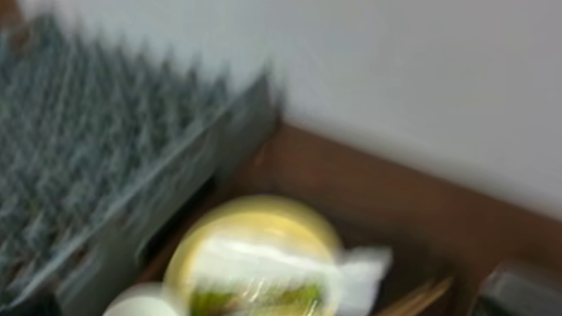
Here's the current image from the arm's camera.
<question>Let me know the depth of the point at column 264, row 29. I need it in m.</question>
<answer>Depth: 0.583 m.</answer>
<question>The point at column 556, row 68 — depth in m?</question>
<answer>The point at column 556, row 68 sits about 0.417 m away.</answer>
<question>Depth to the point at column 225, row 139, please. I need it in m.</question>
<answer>Maybe 0.523 m.</answer>
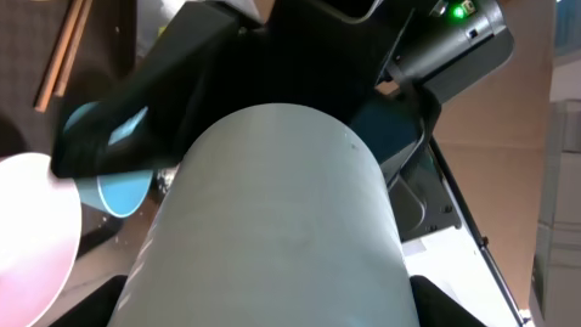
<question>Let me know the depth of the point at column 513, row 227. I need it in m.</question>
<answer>Depth: 0.857 m.</answer>
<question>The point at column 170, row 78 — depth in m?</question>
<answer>The point at column 170, row 78 sits about 0.125 m away.</answer>
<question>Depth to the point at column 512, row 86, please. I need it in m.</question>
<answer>Maybe 0.852 m.</answer>
